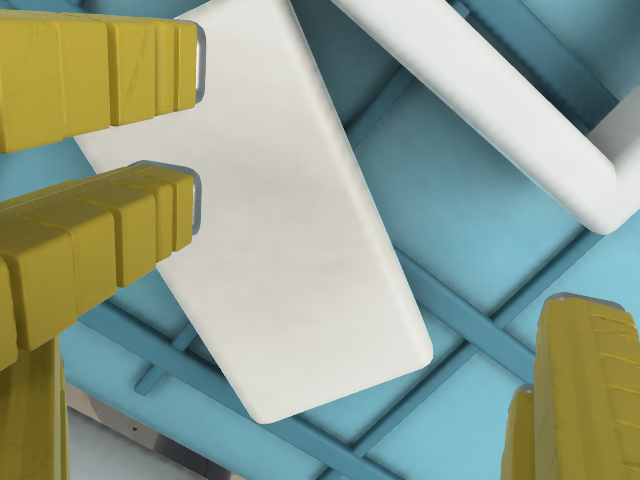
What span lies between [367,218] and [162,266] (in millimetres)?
82

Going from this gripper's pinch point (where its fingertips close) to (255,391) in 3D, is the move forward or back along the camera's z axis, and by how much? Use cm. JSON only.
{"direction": "forward", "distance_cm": 8.9}

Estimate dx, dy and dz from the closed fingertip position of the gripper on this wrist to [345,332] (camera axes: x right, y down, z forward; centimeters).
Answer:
(1.6, 1.2, 7.8)

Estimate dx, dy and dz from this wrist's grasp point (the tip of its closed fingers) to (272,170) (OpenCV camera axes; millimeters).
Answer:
(-12, -52, 49)

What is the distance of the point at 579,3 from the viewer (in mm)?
215

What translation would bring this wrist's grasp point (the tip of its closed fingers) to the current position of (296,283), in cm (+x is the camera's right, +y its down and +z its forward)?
(-0.4, -0.9, 6.8)

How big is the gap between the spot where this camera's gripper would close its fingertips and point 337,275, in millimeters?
69

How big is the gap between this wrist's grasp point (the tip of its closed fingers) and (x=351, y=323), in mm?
79

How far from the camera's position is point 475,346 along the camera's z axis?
0.274 metres

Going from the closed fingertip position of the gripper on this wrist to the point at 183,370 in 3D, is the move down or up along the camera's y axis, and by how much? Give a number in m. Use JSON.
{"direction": "down", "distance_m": 0.040}

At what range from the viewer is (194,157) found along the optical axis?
0.190 meters

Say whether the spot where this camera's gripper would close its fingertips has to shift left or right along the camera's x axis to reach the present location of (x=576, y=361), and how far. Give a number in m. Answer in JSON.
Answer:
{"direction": "right", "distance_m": 0.058}

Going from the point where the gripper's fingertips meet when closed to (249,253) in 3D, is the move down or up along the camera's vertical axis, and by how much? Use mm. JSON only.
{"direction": "up", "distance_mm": 21}

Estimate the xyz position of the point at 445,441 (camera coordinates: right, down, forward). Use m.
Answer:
(0.073, 0.117, 0.308)

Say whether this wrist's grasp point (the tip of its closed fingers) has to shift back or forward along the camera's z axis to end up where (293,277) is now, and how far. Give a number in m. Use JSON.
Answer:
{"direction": "forward", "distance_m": 0.067}

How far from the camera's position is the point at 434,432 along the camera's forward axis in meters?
0.305

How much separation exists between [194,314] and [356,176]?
0.086m

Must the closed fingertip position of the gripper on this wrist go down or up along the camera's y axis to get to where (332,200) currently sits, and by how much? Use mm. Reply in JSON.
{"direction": "up", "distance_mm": 41}

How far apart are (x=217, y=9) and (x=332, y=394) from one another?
161 millimetres

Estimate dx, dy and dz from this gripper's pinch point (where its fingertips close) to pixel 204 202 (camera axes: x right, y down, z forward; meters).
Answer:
(-0.038, -0.040, 0.053)
